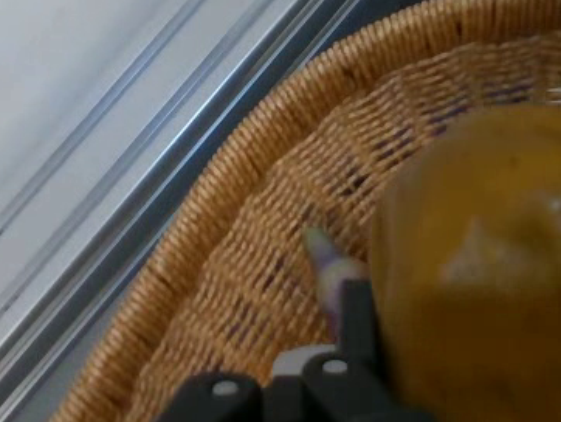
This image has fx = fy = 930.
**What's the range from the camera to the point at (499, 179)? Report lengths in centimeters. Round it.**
~15 centimeters

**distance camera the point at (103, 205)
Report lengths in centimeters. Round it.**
~46 centimeters

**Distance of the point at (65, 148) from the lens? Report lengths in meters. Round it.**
~0.48 meters

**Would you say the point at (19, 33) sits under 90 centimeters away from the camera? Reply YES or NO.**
YES

